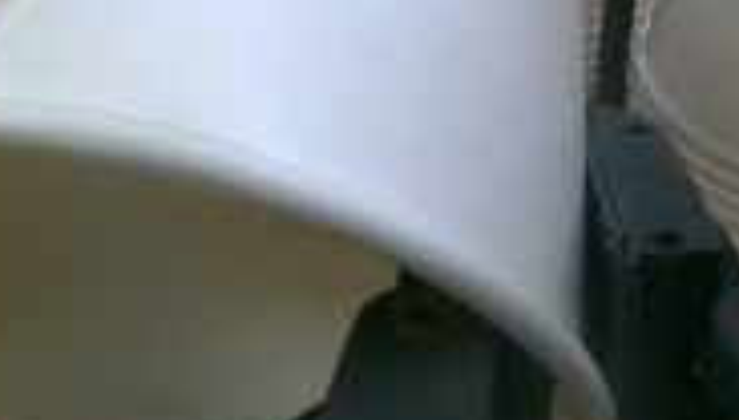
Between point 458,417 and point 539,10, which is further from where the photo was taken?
point 539,10

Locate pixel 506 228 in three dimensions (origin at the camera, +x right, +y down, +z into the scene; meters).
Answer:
(0.012, 0.001, 0.073)

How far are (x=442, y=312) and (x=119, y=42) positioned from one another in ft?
0.109

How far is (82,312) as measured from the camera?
13.0 cm

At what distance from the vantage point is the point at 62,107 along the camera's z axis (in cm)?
6.4

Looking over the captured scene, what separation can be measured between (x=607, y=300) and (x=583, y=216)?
0.039 feet

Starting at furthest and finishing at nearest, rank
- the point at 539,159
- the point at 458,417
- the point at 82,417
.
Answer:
the point at 82,417 > the point at 539,159 > the point at 458,417

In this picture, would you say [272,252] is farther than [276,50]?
Yes

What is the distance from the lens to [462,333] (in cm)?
7.0

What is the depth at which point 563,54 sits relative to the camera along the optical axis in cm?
9.4

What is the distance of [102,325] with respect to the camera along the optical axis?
132mm

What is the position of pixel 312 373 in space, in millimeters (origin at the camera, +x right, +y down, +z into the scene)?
(-8, 26, 145)

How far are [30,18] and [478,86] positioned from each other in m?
0.038

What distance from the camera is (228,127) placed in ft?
0.209

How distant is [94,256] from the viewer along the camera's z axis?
0.427ft

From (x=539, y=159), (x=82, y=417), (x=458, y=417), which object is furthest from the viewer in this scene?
(x=82, y=417)

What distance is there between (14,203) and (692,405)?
0.083 m

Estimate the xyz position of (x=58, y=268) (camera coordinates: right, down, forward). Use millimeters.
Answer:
(-41, 8, 125)

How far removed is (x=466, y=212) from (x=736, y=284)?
0.026 metres

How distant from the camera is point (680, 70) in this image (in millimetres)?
164

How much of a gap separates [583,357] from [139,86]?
0.135ft

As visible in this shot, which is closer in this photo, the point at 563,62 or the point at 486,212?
the point at 486,212

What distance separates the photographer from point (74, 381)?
0.127 m
